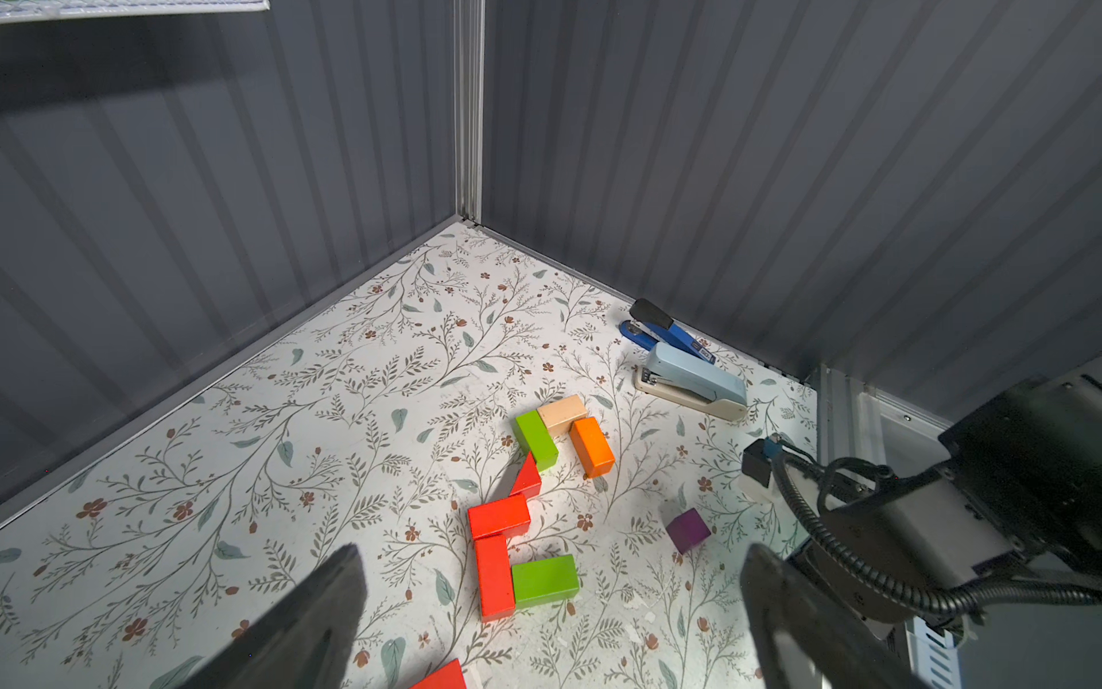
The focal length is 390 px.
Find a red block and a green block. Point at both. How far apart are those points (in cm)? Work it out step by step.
Red block: at (503, 518), depth ≈ 38.7 cm
Green block: at (545, 580), depth ≈ 35.7 cm
Offset in the image plane ≈ 5.9 cm
Depth offset = 38.7 − 35.7 = 3.0 cm
Total distance = √(offset in the image plane² + depth offset²) = √(5.9² + 3.0²) = 6.6 cm
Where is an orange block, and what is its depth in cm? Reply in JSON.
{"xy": [594, 453], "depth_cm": 44.9}
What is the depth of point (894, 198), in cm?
49.0
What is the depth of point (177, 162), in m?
0.378
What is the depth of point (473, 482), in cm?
43.4
